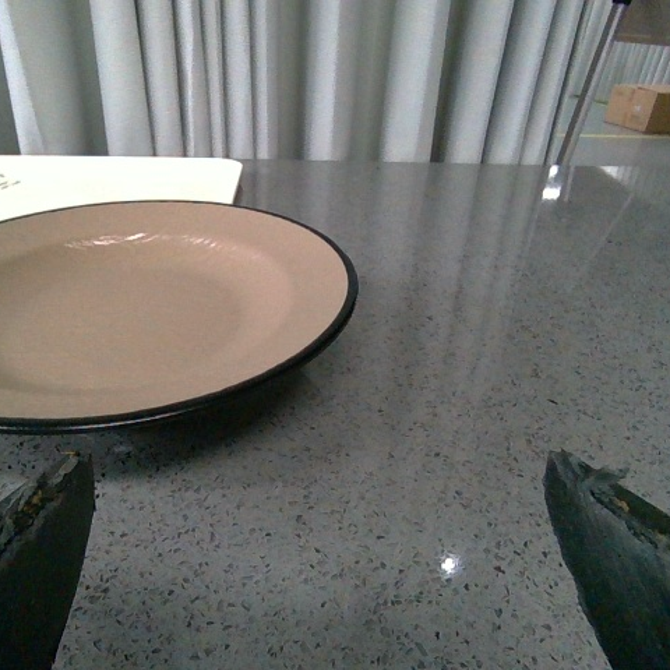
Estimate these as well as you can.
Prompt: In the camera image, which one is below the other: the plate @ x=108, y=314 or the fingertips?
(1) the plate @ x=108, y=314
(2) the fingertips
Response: 2

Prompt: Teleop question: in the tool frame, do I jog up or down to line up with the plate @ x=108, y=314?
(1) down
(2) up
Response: 1

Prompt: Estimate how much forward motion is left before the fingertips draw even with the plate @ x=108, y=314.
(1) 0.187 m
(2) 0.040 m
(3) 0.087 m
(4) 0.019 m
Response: 1

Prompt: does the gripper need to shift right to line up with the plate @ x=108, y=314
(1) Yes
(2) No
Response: 2

